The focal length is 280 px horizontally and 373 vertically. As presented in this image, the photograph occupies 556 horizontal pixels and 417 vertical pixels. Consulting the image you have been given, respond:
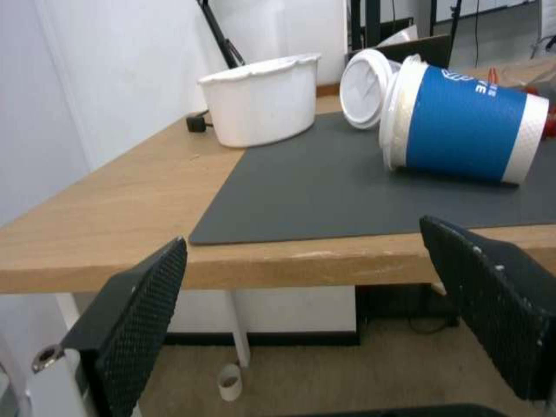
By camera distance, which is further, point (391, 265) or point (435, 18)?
point (435, 18)

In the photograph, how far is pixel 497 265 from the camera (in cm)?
7.9

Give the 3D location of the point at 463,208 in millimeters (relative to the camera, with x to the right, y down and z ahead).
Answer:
(155, -2, 235)

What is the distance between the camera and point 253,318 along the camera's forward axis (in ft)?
3.786

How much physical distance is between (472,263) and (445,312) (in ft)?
4.076

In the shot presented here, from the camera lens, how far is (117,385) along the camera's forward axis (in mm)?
73

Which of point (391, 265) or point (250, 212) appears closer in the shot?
point (391, 265)

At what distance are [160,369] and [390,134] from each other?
1208 millimetres

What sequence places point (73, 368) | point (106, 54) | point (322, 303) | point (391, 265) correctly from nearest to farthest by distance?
point (73, 368) < point (391, 265) < point (106, 54) < point (322, 303)

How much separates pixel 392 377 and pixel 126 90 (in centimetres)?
116.0

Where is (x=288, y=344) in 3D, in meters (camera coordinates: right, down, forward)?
(0.046, 0.408, 1.159)

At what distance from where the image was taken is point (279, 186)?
1.102 feet

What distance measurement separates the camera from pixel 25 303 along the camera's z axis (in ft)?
2.683

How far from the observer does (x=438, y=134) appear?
0.252 metres

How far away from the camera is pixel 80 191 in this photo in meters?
0.461

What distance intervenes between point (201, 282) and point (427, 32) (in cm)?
283.3

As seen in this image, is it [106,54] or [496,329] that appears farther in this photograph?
[106,54]

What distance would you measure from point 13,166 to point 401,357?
1324 mm

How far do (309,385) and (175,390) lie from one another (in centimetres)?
51.6

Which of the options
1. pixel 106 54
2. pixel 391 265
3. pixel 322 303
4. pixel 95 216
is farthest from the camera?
pixel 322 303

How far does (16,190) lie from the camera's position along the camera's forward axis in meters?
0.796

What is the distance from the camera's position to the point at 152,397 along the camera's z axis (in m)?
1.082

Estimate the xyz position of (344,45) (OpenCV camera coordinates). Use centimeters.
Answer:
(17.6, -32.5, 73.6)
